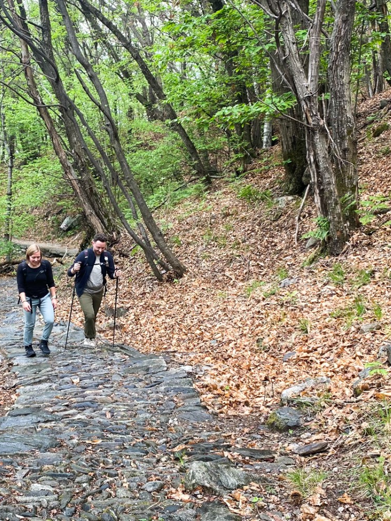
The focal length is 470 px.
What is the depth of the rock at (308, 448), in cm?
455.5
